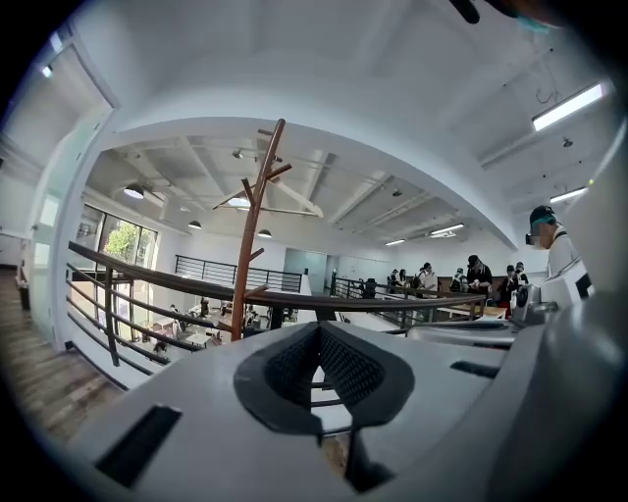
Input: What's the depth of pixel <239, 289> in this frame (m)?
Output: Roughly 0.407 m.
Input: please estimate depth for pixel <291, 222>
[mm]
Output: It's roughly 5906 mm from the lens.
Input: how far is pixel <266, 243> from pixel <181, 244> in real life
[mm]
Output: ~3819 mm
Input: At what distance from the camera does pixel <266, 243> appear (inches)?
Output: Its depth is about 232.2 in.
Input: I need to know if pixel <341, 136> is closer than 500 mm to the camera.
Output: No
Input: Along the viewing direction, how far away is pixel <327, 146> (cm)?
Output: It's about 111.3 cm away.
